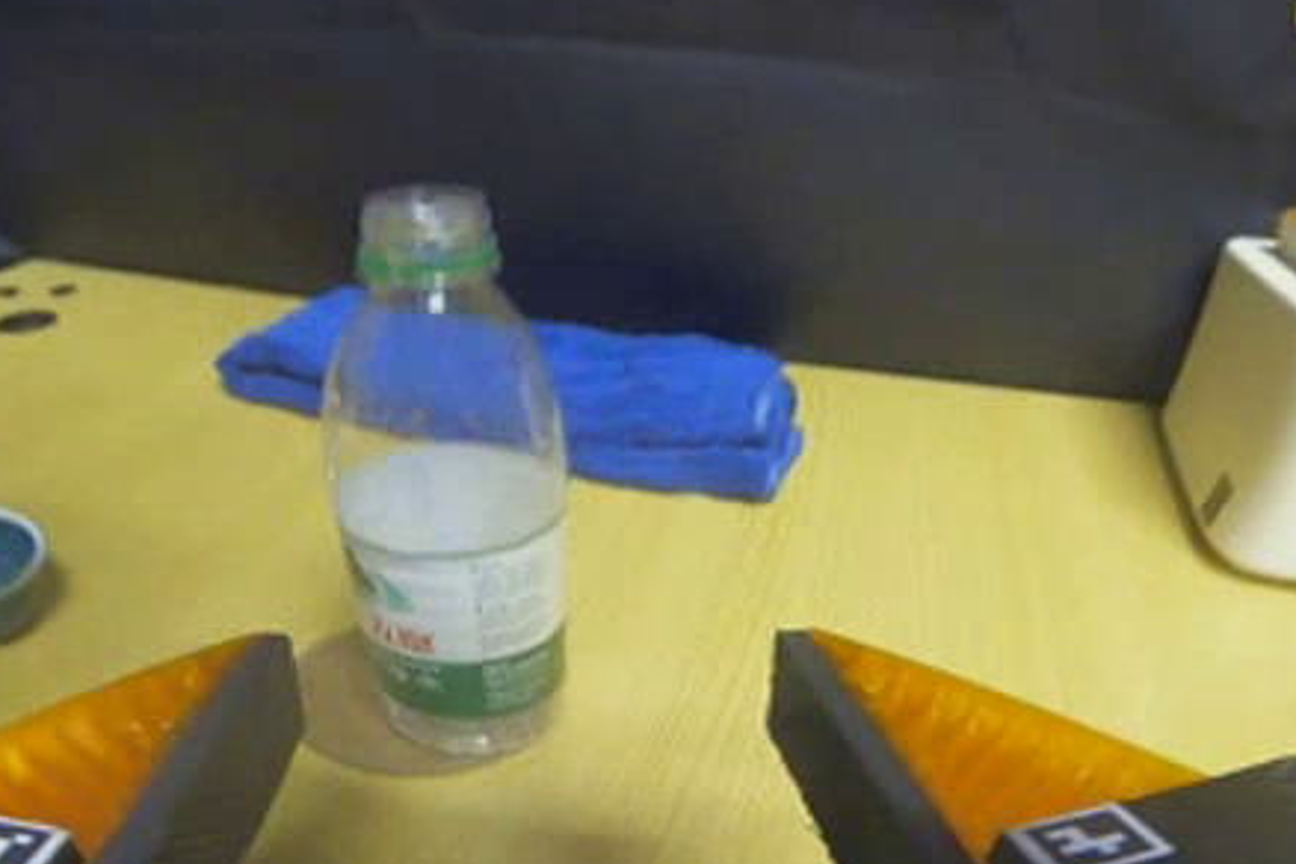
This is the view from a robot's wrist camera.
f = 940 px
Q: Hey, how wide's the bottle at column 445, row 442, in centimetres? No need to be exact. Don't use digits.
A: Six centimetres.
Q: Estimate how far from the lens the bottle at column 445, row 442 is. [centimetres] No need to be exact. Don't use digits.
A: Twenty-two centimetres.
